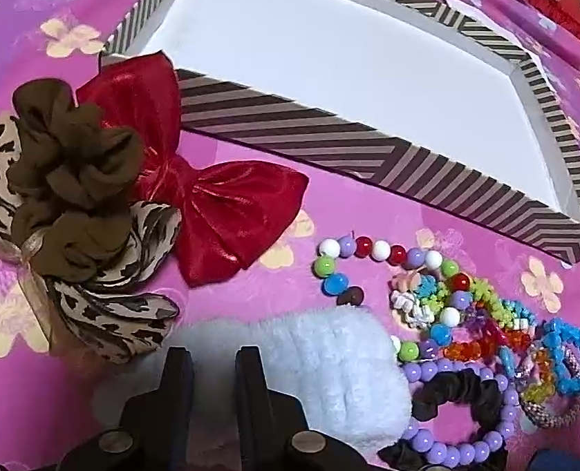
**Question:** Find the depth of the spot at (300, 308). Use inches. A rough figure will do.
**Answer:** Roughly 7 inches.

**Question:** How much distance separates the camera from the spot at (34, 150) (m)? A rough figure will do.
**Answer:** 0.11 meters, roughly.

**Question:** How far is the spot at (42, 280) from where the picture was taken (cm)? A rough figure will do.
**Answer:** Roughly 13 centimeters.

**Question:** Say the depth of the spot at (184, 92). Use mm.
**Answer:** The camera is 186 millimeters from the spot at (184, 92).

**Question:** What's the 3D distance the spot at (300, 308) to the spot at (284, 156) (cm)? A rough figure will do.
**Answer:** They're about 8 centimeters apart.

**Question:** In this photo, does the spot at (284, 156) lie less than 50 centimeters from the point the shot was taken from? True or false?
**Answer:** true

